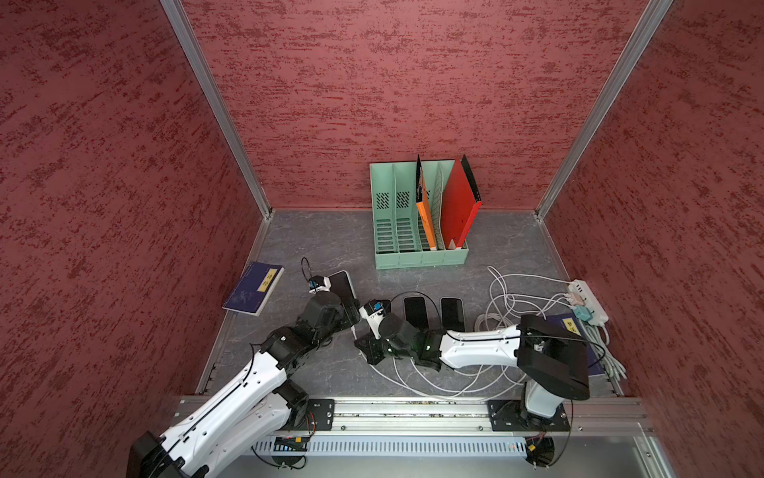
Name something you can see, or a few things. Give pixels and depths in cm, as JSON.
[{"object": "red folder", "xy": [458, 219], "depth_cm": 92.5}, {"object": "grey patterned folder", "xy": [439, 179], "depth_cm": 104.9}, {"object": "orange folder", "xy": [421, 201], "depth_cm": 82.9}, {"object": "green file organizer", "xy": [401, 241], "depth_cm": 112.8}]
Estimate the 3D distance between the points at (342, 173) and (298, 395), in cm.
76.5
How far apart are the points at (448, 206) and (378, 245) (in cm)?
30.3
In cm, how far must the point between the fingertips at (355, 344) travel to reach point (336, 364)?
10.7
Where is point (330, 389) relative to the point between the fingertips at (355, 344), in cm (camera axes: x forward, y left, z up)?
0.1, 6.8, -12.6
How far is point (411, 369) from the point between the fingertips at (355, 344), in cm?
18.4
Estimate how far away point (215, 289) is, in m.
0.926
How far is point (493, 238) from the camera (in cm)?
114.7
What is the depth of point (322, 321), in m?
0.597
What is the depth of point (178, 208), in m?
0.756
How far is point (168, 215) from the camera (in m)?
0.724
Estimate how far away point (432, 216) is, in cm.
114.9
